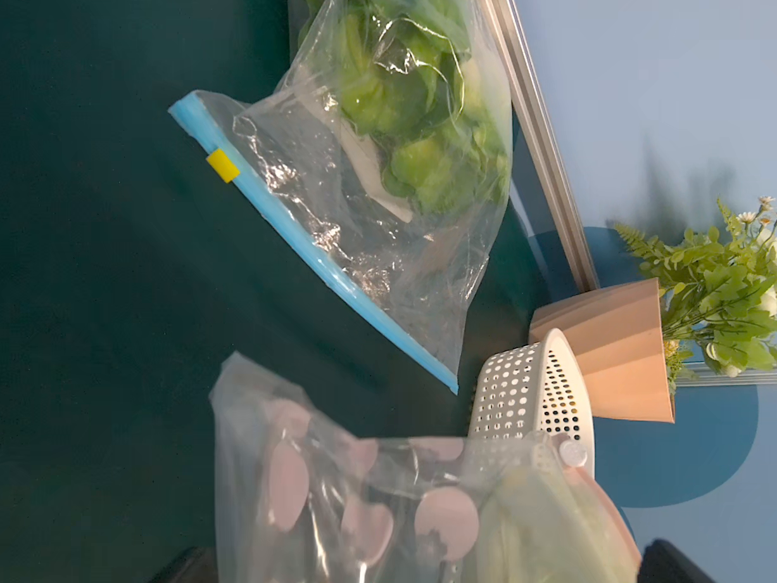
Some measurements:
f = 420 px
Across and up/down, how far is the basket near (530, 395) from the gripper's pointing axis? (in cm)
9.5 centimetres right / 15.3 centimetres down
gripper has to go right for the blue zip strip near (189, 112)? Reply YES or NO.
NO
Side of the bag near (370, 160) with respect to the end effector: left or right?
left
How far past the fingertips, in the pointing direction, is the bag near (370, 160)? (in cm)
21.6 centimetres
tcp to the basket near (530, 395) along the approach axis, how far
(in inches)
10.0 inches
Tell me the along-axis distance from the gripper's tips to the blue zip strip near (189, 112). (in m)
0.146 metres
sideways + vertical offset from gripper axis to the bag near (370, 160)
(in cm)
3.6 centimetres left / 4.6 centimetres up
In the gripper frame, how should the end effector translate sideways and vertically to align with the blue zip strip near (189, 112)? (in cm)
10.7 centimetres left / 7.6 centimetres up
